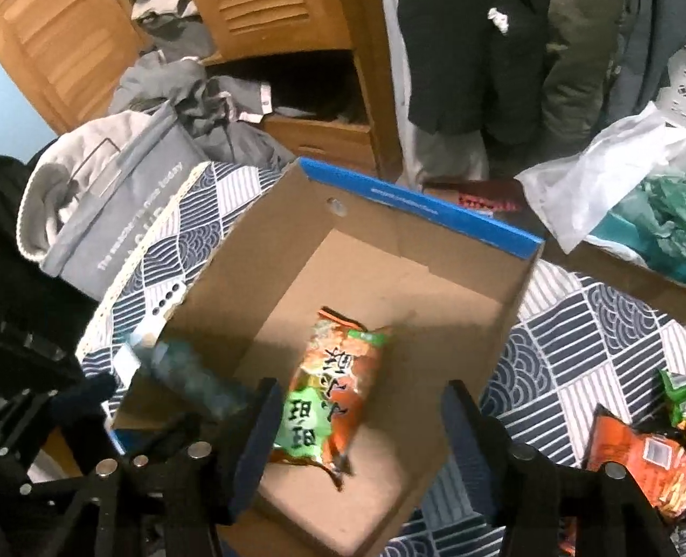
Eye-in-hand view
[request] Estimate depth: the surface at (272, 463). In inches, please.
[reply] I'd estimate 10.7 inches.
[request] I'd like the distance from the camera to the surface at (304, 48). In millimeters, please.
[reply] Maybe 550 millimeters.
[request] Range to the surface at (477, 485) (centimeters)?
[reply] 6.8 centimeters, roughly.
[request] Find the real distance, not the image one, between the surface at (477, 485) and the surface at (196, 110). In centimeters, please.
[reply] My estimate is 89.9 centimeters.
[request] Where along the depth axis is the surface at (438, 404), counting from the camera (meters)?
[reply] Maybe 0.262 meters.
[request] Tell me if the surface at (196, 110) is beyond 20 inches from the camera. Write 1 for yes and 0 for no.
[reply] 1
